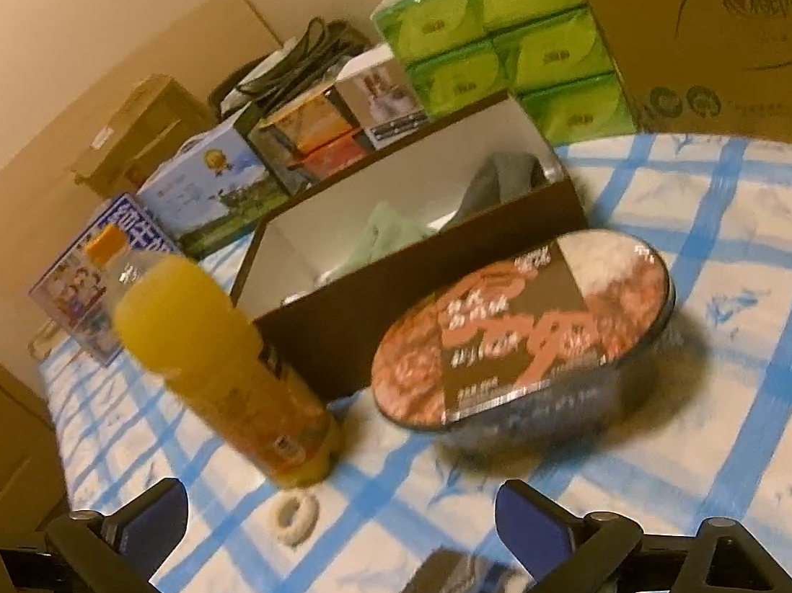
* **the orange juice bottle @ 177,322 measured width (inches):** 3
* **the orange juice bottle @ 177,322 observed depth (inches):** 15
